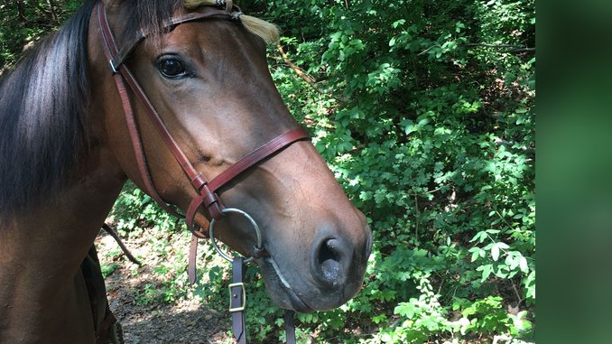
Q: Please identify which of the point at (338, 280) and the point at (19, 106) is nearest the camera. Tell me briefly.
A: Closer: the point at (338, 280)
Q: Between the point at (21, 254) and the brown leather bridle at pixel (180, 155), how far is it? Round it. Tell me briefly.
A: Straight line: 31 centimetres.
Q: Less than 80 centimetres from the camera: is that where the brown leather bridle at pixel (180, 155) is?
A: No.
Q: Tell me the distance from the viewpoint to the point at (21, 254). Round it. Tell me briefly.
A: Close to 109 centimetres.
Q: Based on this photo, what's the distance between the point at (19, 106) and the point at (259, 158)? Round it. Answer in a sentence.
A: The distance is about 41 centimetres.
Q: Where along the depth axis is the point at (259, 158), counting from the camera? Round it. Tell me briefly.
A: Estimated at 97 centimetres.
